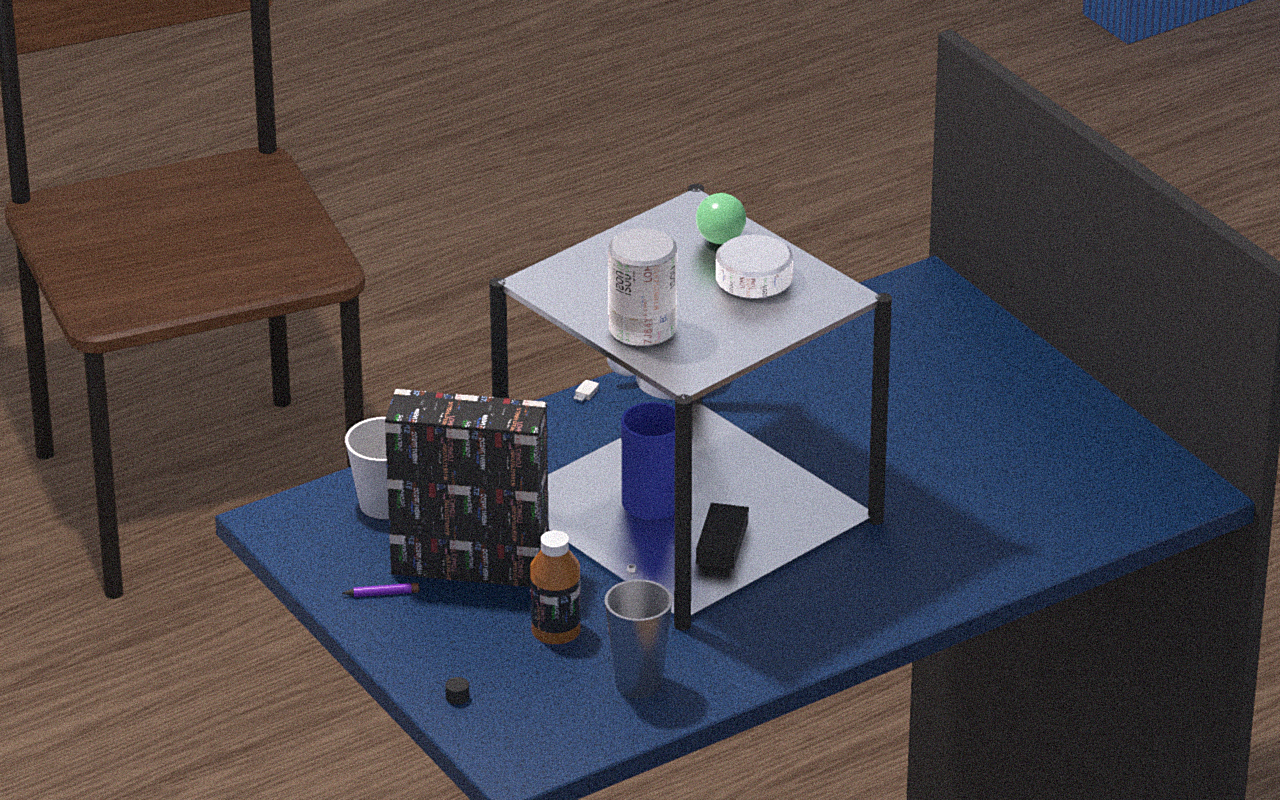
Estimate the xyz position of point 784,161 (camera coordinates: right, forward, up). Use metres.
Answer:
(0.244, 7.527, 0.403)

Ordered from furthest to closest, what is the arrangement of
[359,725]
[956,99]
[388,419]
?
[359,725], [956,99], [388,419]

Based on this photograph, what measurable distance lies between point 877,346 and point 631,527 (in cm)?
36.0

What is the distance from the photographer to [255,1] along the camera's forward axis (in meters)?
6.519

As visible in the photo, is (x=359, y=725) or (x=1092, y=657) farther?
(x=359, y=725)

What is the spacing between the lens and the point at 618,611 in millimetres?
4801

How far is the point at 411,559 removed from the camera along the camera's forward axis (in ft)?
16.327

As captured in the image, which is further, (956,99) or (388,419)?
(956,99)

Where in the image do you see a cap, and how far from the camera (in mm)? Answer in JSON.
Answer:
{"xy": [457, 690], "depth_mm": 4792}

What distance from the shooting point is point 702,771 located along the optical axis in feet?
20.315

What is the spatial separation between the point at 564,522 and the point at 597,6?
9.920 ft

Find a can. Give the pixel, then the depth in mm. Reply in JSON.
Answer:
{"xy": [754, 266], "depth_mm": 4893}

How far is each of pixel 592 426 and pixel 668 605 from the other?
20.37 inches

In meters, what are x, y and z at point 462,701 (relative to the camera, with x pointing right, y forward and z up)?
(-0.191, 4.800, -0.325)

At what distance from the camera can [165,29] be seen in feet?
25.915

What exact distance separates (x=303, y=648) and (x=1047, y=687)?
127.5cm

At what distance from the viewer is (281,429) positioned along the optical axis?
6878 millimetres

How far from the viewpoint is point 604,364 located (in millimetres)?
7024

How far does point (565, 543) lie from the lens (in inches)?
190.28
